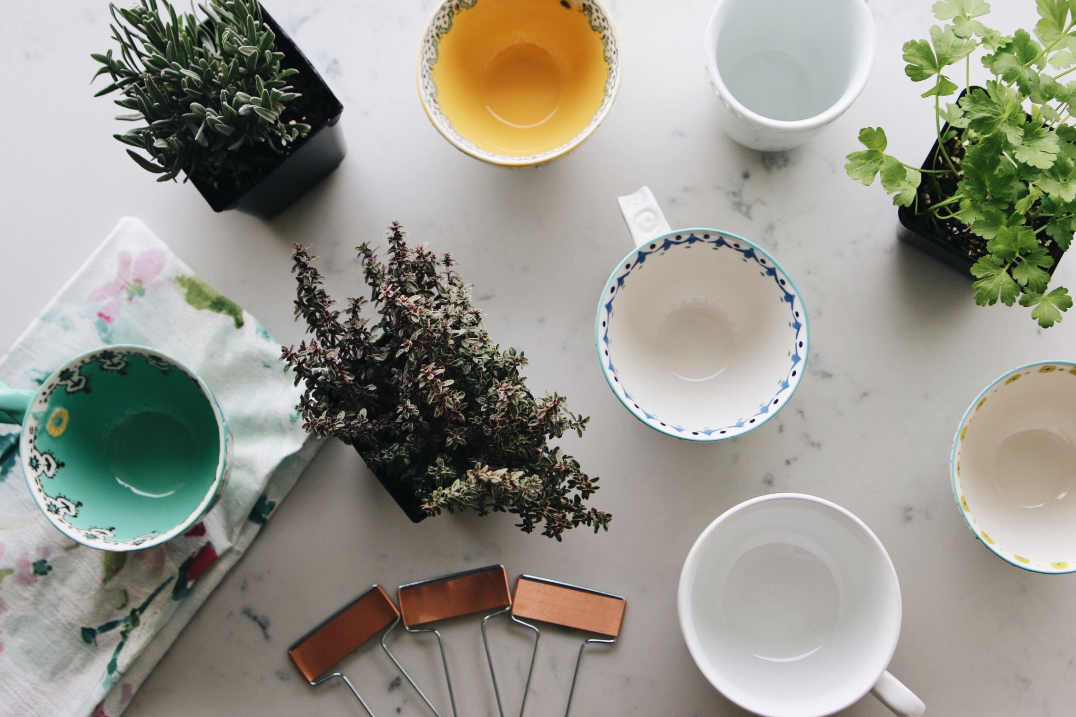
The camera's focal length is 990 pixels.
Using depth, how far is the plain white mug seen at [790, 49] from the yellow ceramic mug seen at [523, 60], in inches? 5.3in.
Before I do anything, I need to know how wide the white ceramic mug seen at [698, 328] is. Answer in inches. 4.1in.
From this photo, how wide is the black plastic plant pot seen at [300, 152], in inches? 2.8in.
